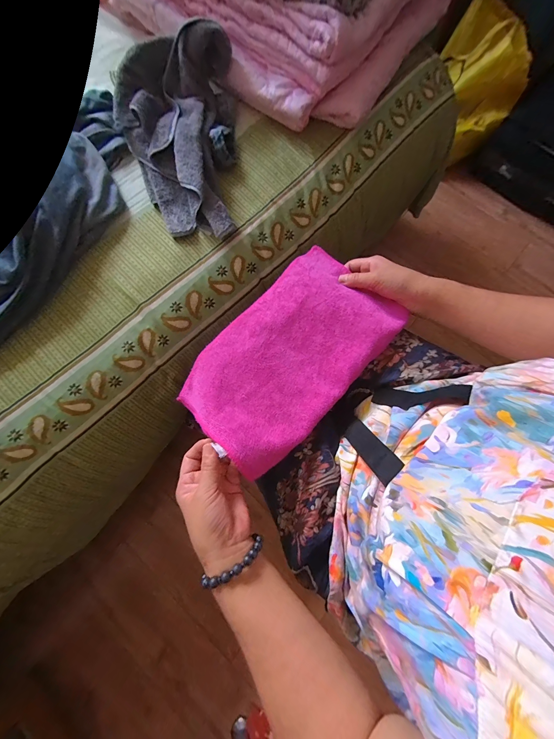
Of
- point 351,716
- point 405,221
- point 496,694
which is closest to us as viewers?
point 496,694

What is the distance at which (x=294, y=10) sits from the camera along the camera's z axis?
42.2 centimetres

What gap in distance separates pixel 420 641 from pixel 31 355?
1.807 feet

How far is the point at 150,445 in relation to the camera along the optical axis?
0.534 meters

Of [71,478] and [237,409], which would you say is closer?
[237,409]

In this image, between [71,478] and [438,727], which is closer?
[438,727]

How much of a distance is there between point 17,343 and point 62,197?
22.8cm

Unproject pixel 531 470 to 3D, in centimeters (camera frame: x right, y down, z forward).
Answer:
(18.7, 7.4, 20.2)

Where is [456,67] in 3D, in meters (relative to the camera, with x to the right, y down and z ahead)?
(0.615, -1.037, 0.947)

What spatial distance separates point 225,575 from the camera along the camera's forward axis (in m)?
0.268

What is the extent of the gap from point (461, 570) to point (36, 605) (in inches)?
39.08

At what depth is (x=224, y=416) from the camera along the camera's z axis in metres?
0.334

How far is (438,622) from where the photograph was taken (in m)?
0.178

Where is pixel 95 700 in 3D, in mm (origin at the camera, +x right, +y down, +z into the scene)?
(-444, 806, 672)

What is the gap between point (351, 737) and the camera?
0.730 feet

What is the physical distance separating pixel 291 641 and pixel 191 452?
0.209 meters

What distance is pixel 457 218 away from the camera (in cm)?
105.8

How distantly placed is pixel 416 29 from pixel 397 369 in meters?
0.674

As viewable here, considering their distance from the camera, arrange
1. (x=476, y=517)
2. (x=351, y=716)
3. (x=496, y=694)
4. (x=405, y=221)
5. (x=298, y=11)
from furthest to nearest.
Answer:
(x=405, y=221)
(x=298, y=11)
(x=351, y=716)
(x=476, y=517)
(x=496, y=694)

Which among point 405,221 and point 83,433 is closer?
point 83,433

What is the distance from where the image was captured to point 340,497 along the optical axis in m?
0.346

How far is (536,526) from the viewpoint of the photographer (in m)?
0.165

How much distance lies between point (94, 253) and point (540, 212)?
1.459 meters
